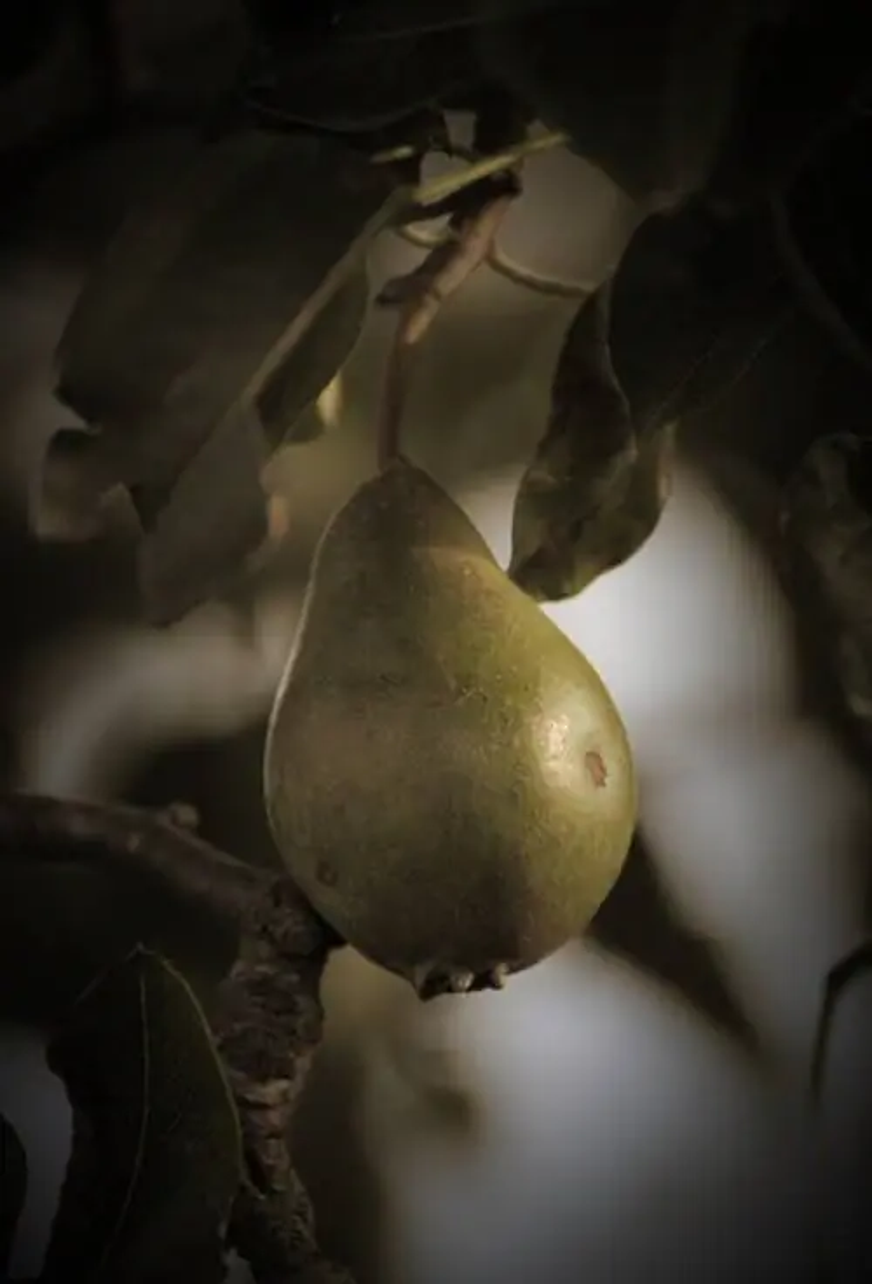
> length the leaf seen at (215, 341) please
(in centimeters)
Around 8.4 centimeters, longest side.
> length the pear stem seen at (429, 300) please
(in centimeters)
Around 5.6 centimeters, longest side.
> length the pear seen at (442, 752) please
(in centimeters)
Around 8.4 centimeters, longest side.
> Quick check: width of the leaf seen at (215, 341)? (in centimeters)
Somewhere near 4.4 centimeters.
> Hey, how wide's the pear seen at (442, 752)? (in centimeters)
About 5.7 centimeters across.
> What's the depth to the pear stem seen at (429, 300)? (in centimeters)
Somewhere near 44.9 centimeters.
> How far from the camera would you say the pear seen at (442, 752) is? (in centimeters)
39.9 centimeters or so.
